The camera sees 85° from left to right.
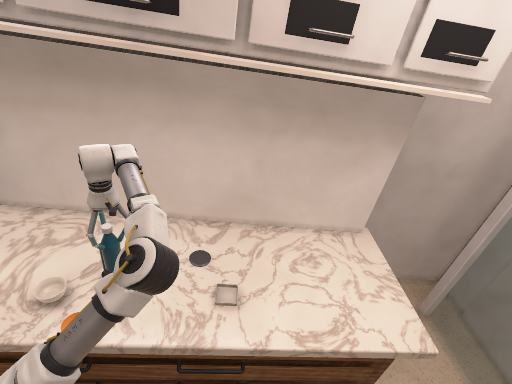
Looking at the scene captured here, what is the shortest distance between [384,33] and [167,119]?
0.976 m

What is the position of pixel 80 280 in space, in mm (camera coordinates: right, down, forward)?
(-772, 389, 1234)

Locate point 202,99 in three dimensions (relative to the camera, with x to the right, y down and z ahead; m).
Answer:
(-0.245, -0.424, 1.285)

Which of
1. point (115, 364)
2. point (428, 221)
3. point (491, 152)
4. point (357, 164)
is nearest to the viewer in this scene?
point (115, 364)

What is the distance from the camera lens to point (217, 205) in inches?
64.05

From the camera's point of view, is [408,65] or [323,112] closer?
[408,65]

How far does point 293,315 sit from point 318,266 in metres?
0.350

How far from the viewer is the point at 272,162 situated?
1.489m

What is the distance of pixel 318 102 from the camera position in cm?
132.3

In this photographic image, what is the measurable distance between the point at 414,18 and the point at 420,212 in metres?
1.679

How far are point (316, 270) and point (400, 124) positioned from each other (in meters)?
0.861

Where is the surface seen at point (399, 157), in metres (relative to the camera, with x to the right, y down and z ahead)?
(1.028, -0.247, 2.010)

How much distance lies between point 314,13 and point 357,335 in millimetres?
1298

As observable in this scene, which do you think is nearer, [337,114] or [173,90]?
[173,90]

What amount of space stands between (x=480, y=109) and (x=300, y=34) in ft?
5.038

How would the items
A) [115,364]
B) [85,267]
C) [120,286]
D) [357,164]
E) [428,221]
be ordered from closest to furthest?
[120,286]
[115,364]
[85,267]
[357,164]
[428,221]

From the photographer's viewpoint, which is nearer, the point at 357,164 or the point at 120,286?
the point at 120,286

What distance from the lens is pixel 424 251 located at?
2.584m

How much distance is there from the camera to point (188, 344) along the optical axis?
1.078 meters

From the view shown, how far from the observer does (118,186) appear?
4.983ft

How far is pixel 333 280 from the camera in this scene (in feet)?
4.757

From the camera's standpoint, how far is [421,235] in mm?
2465

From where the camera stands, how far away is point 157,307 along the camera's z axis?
118.4 cm
